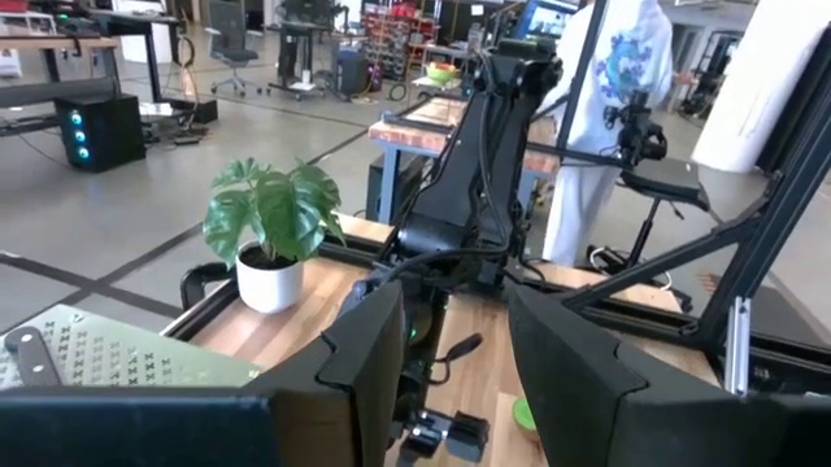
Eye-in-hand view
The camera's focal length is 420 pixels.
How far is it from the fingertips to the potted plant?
43.8cm

